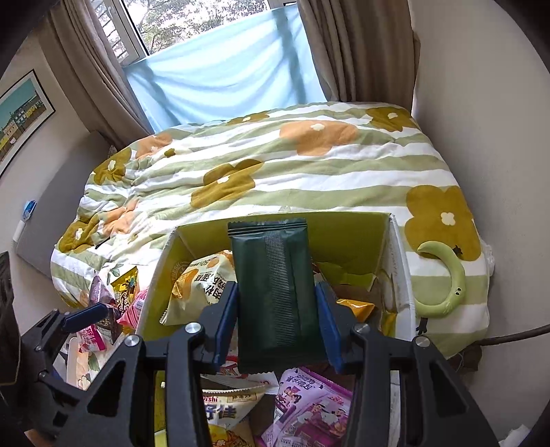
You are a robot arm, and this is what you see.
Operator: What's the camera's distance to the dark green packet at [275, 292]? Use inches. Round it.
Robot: 4 in
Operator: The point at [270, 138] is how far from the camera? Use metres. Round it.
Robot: 0.76 m
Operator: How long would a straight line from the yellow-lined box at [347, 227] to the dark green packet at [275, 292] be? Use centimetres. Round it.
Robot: 12 cm
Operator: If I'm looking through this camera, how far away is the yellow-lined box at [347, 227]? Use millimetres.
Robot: 197 mm
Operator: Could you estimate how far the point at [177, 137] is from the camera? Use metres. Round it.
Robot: 1.05 m
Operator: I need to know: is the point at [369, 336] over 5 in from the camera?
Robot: No
